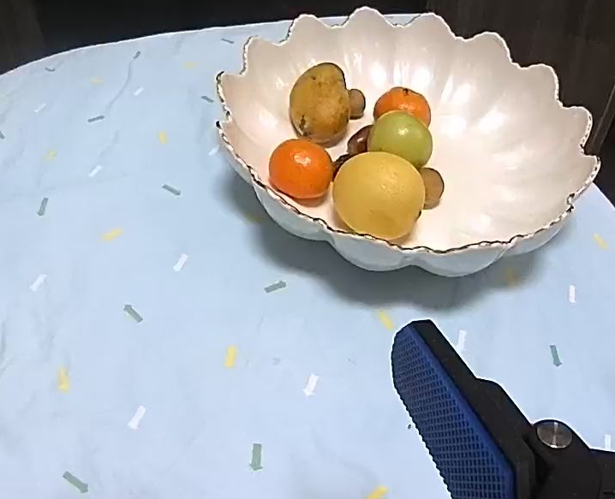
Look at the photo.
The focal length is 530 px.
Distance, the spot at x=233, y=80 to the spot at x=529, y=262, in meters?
0.256 meters
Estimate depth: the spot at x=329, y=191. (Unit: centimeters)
37.7 centimeters
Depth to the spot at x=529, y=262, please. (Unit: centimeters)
35.4 centimeters
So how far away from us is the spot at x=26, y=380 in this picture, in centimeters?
26.8 centimeters
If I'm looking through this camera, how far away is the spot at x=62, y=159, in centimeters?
39.0 centimeters
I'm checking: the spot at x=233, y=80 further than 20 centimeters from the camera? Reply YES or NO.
YES
